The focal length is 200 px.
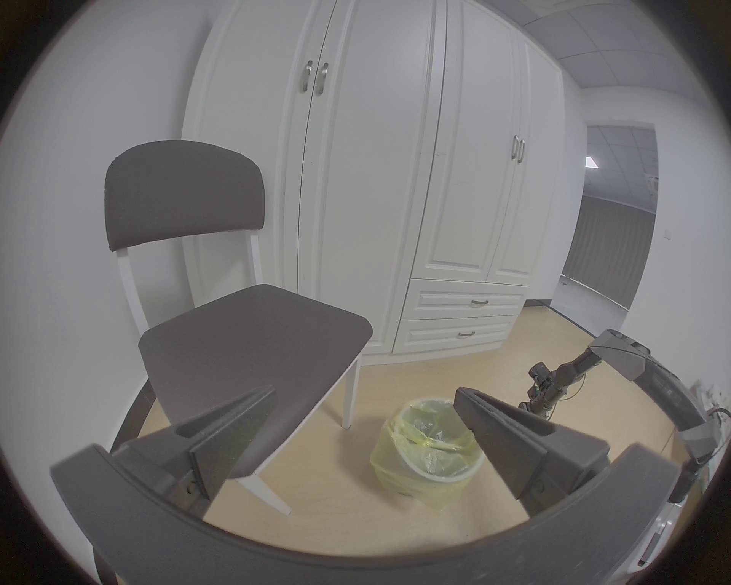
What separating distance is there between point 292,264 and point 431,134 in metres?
0.625

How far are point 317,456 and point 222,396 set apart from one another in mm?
464

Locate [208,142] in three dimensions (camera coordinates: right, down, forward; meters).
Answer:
(-0.452, -0.438, 0.384)

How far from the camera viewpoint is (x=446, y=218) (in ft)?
2.131

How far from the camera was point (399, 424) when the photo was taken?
1.330 feet

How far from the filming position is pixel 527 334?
4.281 feet

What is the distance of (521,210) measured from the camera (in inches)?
27.56

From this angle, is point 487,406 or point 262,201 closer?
point 487,406

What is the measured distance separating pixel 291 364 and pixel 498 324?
1116 mm

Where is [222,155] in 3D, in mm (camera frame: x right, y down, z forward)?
(-332, -321, 337)

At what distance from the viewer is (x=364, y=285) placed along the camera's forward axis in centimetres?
69.9

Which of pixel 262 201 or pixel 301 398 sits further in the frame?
pixel 262 201

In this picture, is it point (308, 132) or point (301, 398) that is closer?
point (301, 398)

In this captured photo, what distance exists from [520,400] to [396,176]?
1117mm

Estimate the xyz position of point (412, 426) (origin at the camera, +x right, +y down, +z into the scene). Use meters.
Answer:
(0.117, 0.329, 0.424)

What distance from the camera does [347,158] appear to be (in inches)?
19.87

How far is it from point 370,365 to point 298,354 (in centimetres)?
65.4

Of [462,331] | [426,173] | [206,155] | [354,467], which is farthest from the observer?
[462,331]

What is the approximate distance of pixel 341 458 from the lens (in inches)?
19.41

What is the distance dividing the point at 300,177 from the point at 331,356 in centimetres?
49.4

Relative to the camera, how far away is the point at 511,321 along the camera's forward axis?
1004 millimetres

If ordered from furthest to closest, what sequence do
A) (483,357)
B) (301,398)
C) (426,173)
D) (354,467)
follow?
(483,357)
(426,173)
(354,467)
(301,398)

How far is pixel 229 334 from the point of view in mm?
315
